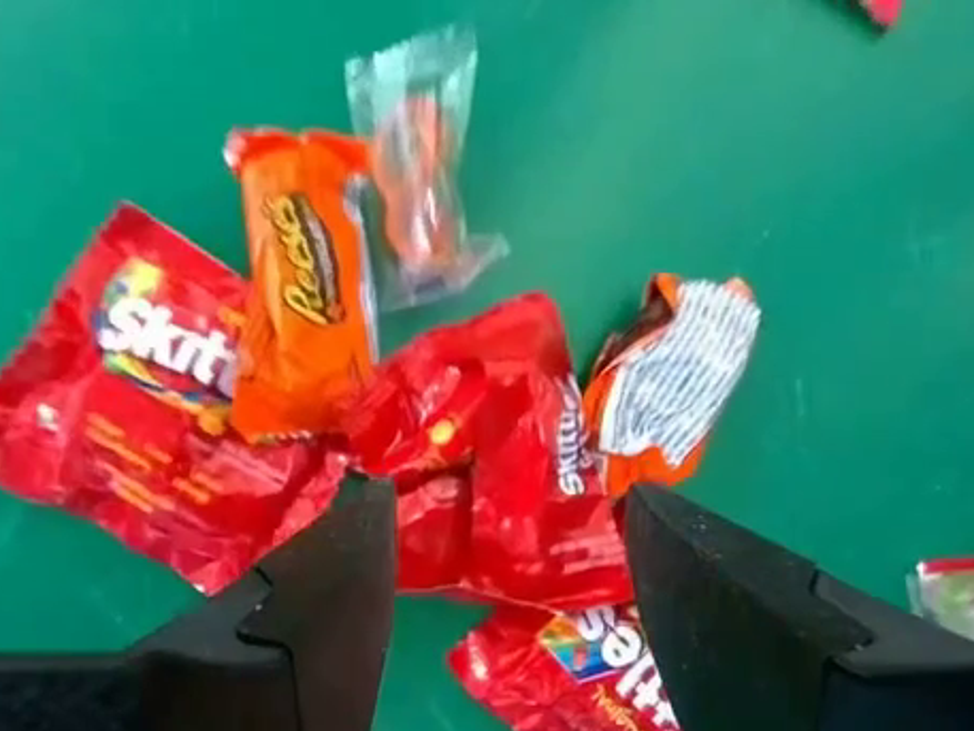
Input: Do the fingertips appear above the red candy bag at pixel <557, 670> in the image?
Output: Yes.
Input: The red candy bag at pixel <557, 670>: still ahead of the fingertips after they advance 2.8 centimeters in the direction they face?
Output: yes
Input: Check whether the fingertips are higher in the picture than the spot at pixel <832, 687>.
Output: Yes.
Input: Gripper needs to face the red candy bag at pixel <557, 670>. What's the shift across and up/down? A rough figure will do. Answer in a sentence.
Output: Shift it 2 centimeters right and 7 centimeters down.
